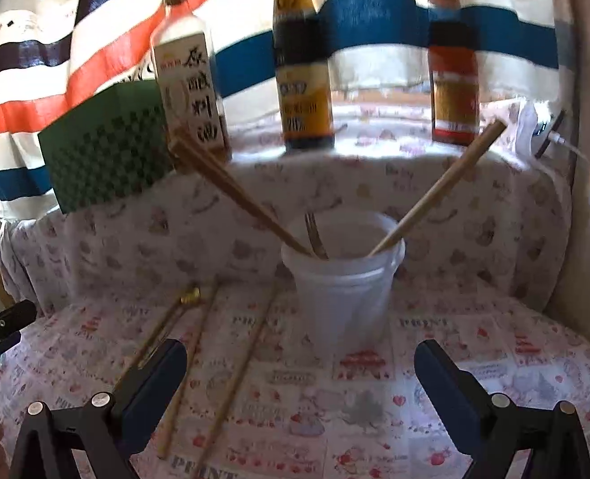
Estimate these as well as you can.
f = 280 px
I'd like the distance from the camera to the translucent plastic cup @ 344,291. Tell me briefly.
Maybe 7.3 inches.
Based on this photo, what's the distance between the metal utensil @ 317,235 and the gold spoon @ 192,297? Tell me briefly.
They're about 7.1 inches apart.
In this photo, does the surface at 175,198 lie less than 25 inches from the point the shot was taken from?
yes
